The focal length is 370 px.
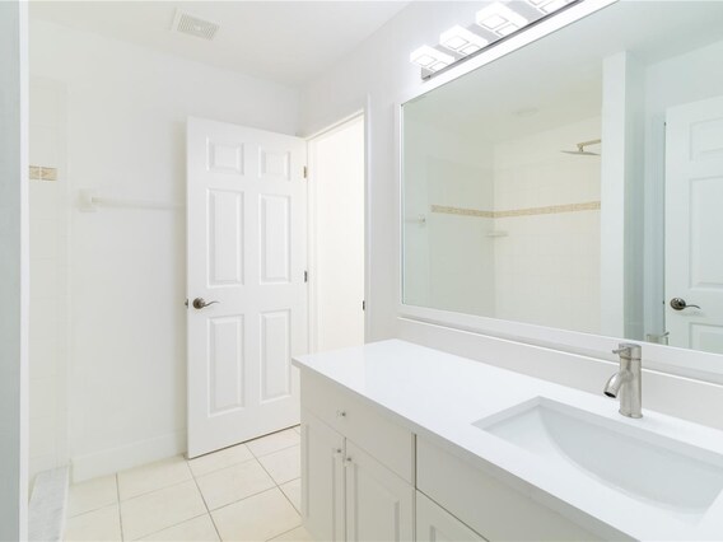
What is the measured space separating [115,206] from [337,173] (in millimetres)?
1551

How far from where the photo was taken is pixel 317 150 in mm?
2772

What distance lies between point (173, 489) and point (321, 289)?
1.49 meters

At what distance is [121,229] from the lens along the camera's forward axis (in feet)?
7.20

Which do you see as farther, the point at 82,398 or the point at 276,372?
the point at 276,372

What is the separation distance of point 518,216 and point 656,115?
497 millimetres

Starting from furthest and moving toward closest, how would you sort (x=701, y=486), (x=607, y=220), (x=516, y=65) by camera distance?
(x=516, y=65) > (x=607, y=220) > (x=701, y=486)

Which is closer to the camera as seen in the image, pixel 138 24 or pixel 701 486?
pixel 701 486

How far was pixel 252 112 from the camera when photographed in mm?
2592

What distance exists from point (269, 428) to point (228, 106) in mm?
2155

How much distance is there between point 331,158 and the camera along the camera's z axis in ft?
9.91

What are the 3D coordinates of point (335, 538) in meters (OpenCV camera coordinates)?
(-0.09, 0.91, 1.27)

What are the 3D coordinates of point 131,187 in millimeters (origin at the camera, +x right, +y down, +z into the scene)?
(-1323, -483, 2215)

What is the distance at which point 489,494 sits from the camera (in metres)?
0.76

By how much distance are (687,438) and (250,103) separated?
109 inches

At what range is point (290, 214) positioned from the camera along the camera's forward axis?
103 inches

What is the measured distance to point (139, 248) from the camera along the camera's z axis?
2.25m

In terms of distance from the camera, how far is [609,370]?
1.07m

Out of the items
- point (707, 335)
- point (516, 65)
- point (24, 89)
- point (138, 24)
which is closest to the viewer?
point (24, 89)

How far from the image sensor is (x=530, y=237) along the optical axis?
134 cm

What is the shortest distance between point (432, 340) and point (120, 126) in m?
2.10

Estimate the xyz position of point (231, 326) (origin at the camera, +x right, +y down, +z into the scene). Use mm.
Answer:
(-818, 348, 2391)

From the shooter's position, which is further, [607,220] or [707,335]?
[607,220]
